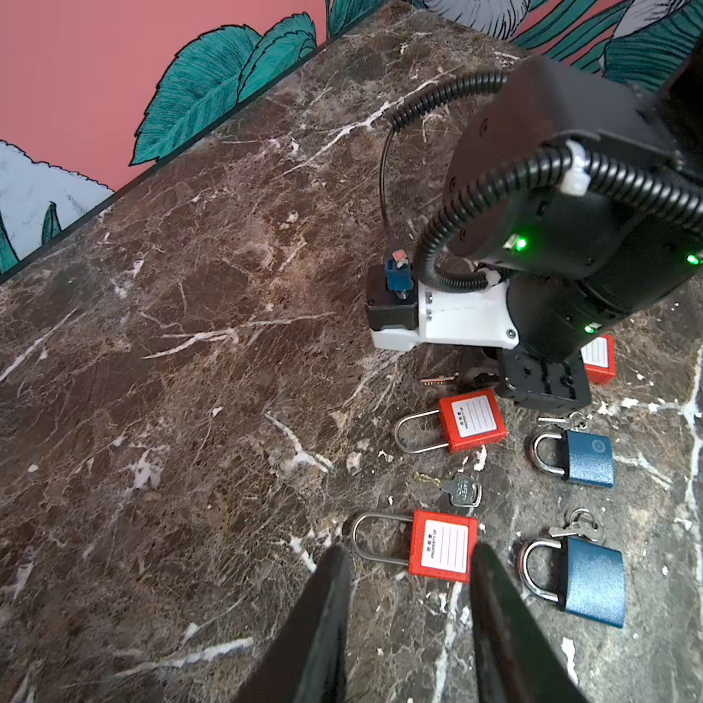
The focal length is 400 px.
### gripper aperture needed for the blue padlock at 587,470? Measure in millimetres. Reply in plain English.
Edge to edge, the blue padlock at 587,470 spans 36 mm.

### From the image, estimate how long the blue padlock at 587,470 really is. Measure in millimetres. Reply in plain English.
At full length, the blue padlock at 587,470 measures close to 63 mm.

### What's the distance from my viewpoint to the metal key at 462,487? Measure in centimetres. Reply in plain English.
The depth of the metal key at 462,487 is 30.6 cm.

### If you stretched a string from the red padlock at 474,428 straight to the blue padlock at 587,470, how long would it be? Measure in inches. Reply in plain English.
The straight-line distance between the red padlock at 474,428 and the blue padlock at 587,470 is 3.6 in.

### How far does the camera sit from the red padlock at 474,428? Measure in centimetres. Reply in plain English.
The depth of the red padlock at 474,428 is 31.0 cm.

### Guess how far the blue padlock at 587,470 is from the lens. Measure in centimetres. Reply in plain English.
The camera sees the blue padlock at 587,470 at a depth of 30.4 cm.

